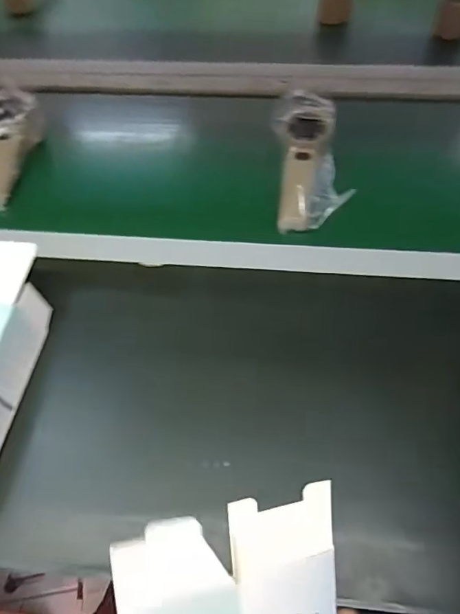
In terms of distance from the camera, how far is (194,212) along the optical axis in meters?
0.849

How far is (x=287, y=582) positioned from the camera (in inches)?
9.58

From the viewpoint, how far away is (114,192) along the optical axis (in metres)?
0.811

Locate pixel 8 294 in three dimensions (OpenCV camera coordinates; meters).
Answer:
(-0.204, -0.011, 0.438)

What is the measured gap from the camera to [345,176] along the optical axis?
31.91 inches

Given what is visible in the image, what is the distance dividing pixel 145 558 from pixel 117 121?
71.0 cm

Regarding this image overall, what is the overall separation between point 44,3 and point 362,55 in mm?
665

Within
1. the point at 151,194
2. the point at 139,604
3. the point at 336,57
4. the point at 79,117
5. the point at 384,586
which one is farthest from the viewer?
the point at 336,57

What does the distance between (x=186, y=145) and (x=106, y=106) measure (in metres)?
0.141

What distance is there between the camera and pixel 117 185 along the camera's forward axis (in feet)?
2.654

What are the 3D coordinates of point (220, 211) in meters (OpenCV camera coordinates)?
(-0.018, -0.169, 0.848)

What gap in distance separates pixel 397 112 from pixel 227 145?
0.276 meters

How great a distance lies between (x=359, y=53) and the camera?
1045 millimetres

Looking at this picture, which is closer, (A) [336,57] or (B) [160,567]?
(B) [160,567]

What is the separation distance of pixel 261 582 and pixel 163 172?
704 millimetres

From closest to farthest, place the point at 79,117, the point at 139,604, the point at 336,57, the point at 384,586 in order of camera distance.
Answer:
the point at 139,604 < the point at 384,586 < the point at 79,117 < the point at 336,57

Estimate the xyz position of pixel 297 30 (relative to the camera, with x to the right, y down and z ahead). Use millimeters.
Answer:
(130, -533, 918)

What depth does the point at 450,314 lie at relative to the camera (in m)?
0.468

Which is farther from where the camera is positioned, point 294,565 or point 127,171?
point 127,171

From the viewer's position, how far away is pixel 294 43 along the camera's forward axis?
93.3 cm

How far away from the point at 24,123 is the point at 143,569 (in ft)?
1.896

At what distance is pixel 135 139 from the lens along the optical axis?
31.24 inches

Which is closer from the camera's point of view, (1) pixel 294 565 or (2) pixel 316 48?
(1) pixel 294 565
